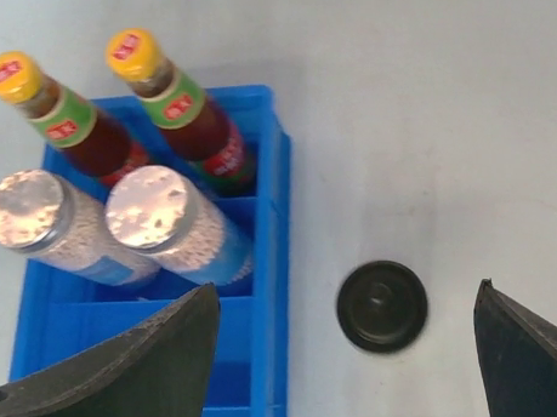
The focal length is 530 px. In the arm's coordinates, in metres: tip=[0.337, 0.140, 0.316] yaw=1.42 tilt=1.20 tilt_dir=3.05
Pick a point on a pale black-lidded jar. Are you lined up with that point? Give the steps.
Pale black-lidded jar: pixel (380, 304)
Spot straight below the gripper: (400, 369)
Gap right in the picture ≈ -0.006 m
Gap up in the picture ≈ 0.033 m
Picture right, in the arm's axes = (cos(yaw), sin(yaw)) = (cos(1.42), sin(1.42)) = (0.150, 0.989)
Picture up, in the arm's axes = (-sin(yaw), cos(yaw)) = (-0.989, 0.150)
Move = gap right × picture right + gap up × picture up = -0.006 × (0.150, 0.989) + 0.033 × (-0.989, 0.150) = (-0.034, -0.001) m
Target = tip + move = (0.337, 0.140) + (-0.034, -0.001) = (0.303, 0.139) m
Length of the move = √((-0.034)² + (-0.001)²) = 0.034 m
Lined up (within 0.02 m)? 0.034 ≥ 0.02, so no
